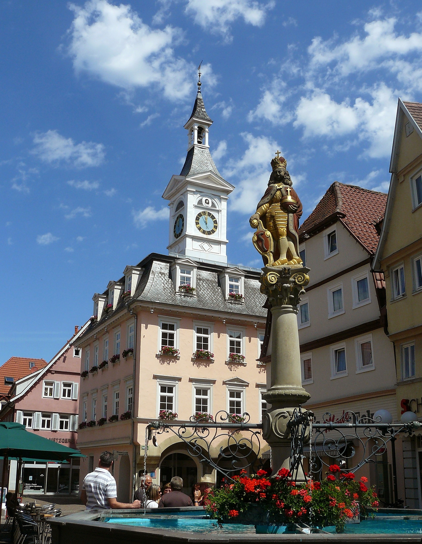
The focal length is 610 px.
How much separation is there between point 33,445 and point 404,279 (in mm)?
12717

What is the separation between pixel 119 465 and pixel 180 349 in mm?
7066

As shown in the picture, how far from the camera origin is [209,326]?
117ft

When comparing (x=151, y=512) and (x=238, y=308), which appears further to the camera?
(x=238, y=308)

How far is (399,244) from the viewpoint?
2062 centimetres

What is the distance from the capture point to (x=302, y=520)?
7.18 metres

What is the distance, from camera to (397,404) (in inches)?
776

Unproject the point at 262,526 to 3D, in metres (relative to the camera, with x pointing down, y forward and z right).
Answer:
(3.03, 7.29, 0.61)

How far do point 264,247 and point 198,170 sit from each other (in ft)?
135

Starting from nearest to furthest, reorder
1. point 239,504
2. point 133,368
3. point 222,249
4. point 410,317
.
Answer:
point 239,504 → point 410,317 → point 133,368 → point 222,249

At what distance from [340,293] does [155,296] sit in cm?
1308

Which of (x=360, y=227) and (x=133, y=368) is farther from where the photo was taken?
(x=133, y=368)

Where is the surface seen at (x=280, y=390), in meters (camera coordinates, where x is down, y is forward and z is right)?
(1.79, 9.24, 1.05)

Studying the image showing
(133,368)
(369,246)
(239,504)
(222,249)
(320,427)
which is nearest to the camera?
(239,504)

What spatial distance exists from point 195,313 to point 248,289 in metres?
5.25

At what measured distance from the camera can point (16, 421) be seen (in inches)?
1774

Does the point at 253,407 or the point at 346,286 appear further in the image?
the point at 253,407

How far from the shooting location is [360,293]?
2320 centimetres

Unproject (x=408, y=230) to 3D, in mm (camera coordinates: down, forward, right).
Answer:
(-1368, 20281, 6568)

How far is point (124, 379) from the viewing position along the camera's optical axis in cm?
3428

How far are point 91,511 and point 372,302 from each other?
1648 centimetres

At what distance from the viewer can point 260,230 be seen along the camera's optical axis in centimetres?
1060

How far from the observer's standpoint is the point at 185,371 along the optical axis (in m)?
33.8
